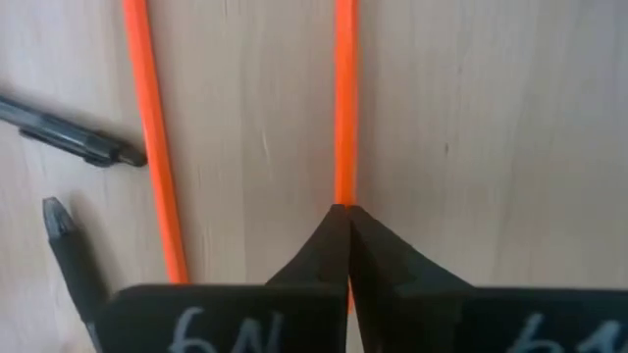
the orange pencil at (135, 16) up/down from approach axis (gripper frame): 6.9 centimetres up
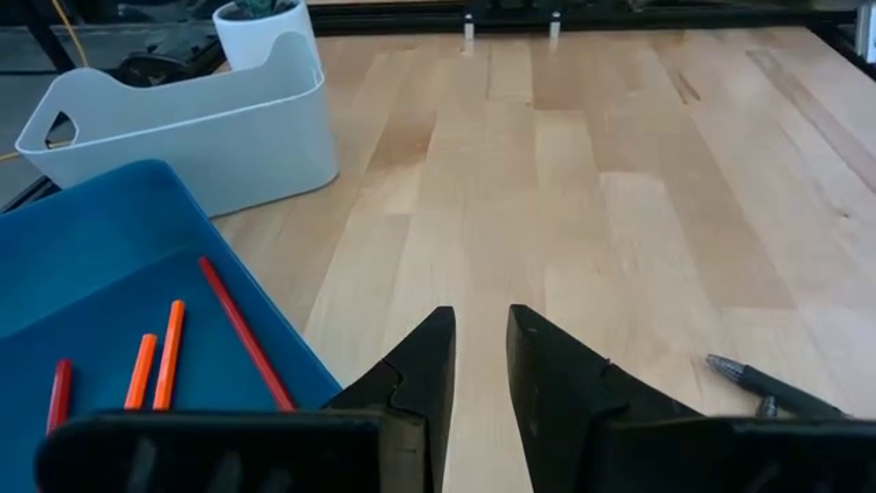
the orange pencil at (147, 344) up/down from approach axis (gripper frame): 7.7 centimetres down
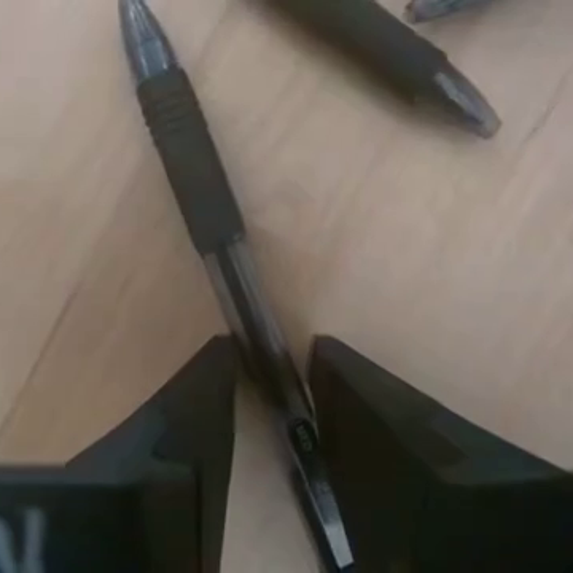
the black rubber grip at (177, 124) up/down from approach axis (gripper frame): 5.0 centimetres up
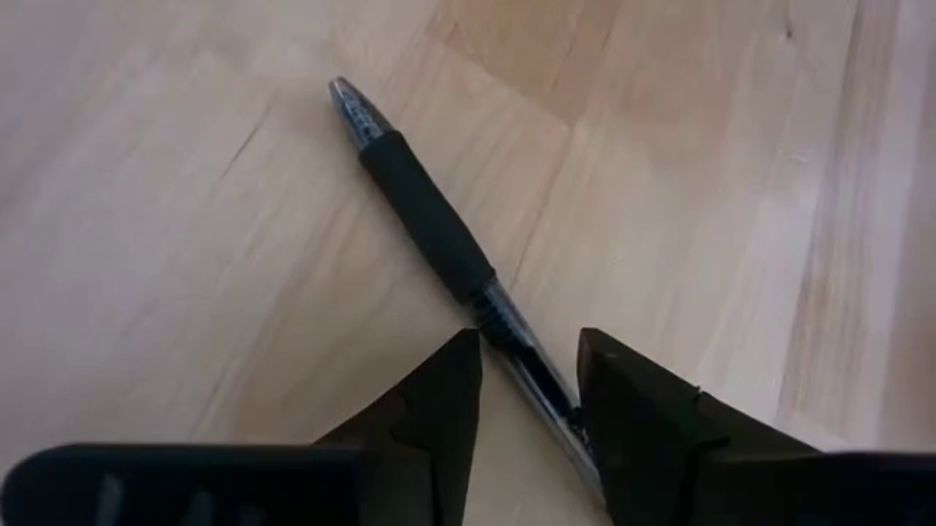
the pen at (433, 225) up/down from approach axis (gripper frame): 3.4 centimetres up
